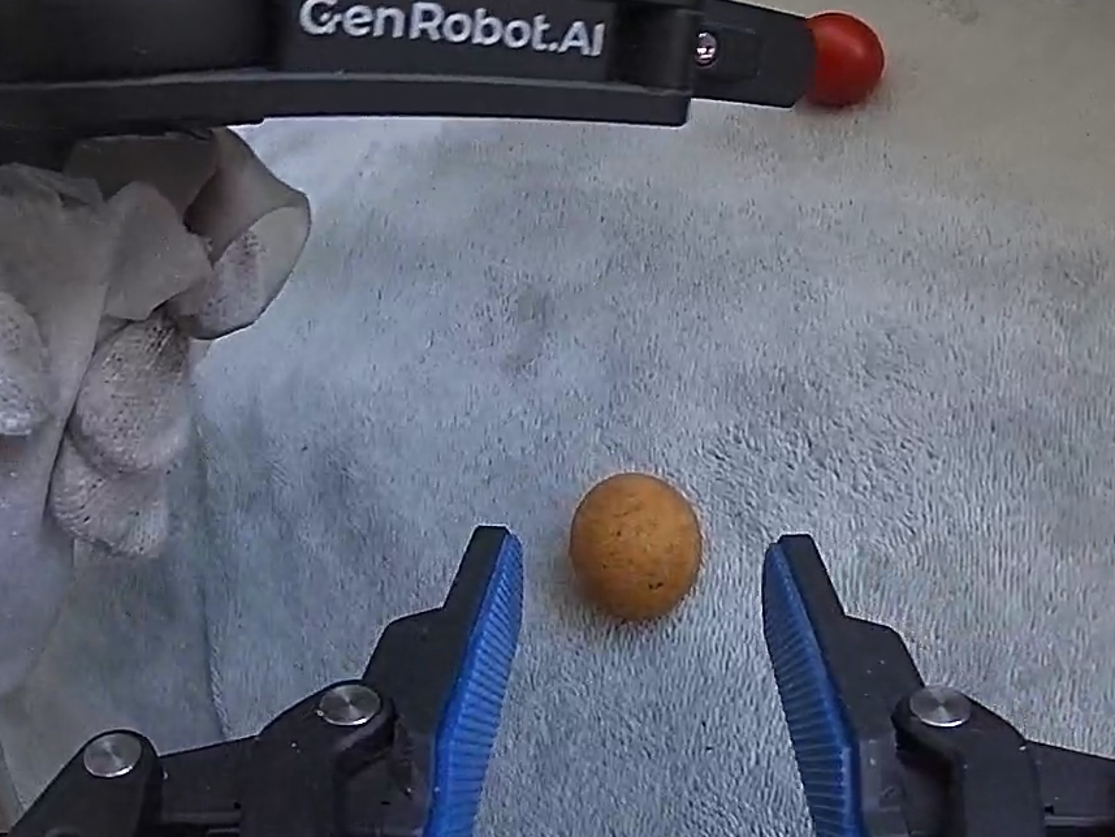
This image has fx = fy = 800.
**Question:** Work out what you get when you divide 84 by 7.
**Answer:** 12

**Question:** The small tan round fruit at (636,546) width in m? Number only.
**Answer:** 0.025

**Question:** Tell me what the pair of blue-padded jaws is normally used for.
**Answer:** Gripping and picking up objects

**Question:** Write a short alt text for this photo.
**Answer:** A robotic gripper reaches toward a small round object on a pale, fuzzy cloth.

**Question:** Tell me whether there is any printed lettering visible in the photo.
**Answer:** Yes, there is printed lettering on a black part near the top.

